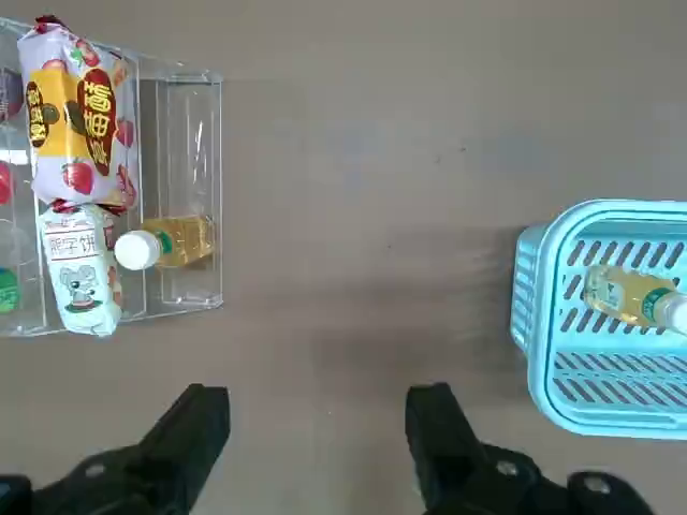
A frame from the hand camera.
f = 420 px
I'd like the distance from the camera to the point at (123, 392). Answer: About 24.4 in from the camera.
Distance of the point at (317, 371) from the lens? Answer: 23.8 in or so.
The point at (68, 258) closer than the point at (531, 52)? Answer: yep
